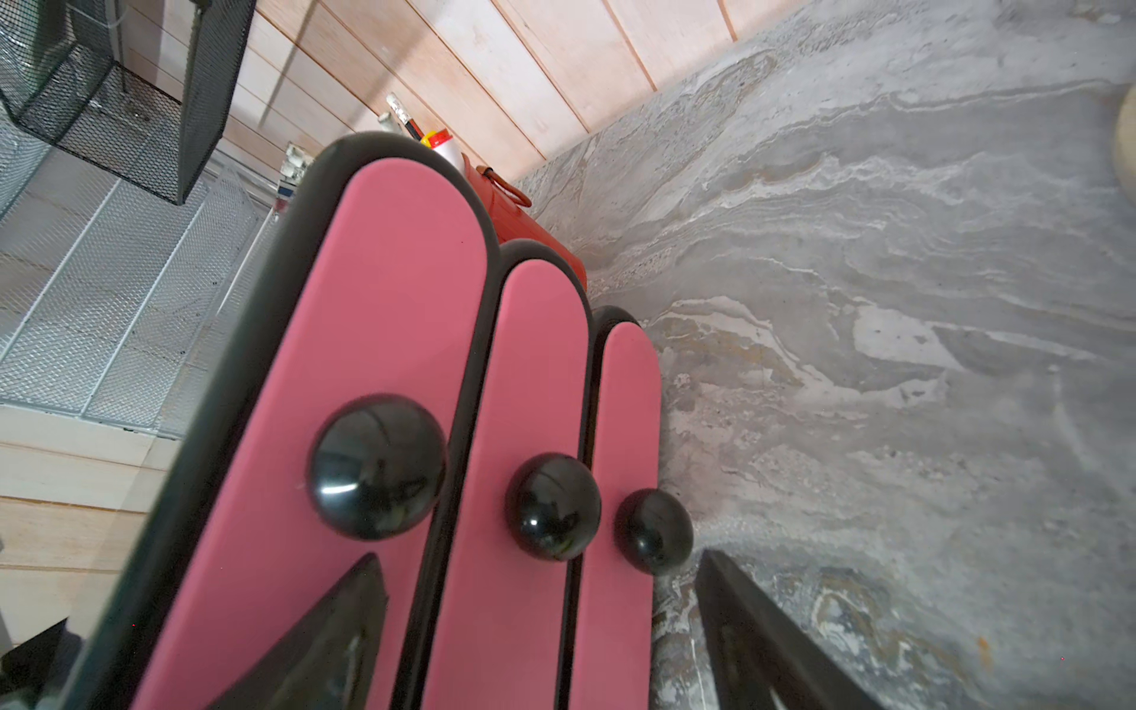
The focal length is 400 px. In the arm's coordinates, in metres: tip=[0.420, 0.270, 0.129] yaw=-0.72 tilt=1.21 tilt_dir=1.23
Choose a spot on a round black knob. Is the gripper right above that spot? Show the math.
Round black knob: at (376, 469)
Going straight down, the gripper lands at: (740, 602)
Offset right in the image ≈ -0.003 m
Offset up in the image ≈ 0.014 m
Image right, in the arm's axes = (cos(yaw), sin(yaw)) = (cos(-0.72), sin(-0.72)) = (0.752, -0.659)
Image up, in the arm's axes = (-sin(yaw), cos(yaw)) = (0.659, 0.752)
Move = offset right * image right + offset up * image up = -0.003 * (0.752, -0.659) + 0.014 * (0.659, 0.752) = (0.007, 0.013) m
Target = tip + move = (0.420, 0.270) + (0.007, 0.013) = (0.427, 0.283) m
Length of the move = sqrt(0.007^2 + 0.013^2) = 0.015 m
Lined up (within 0.02 m)? 0.015 < 0.02, so yes
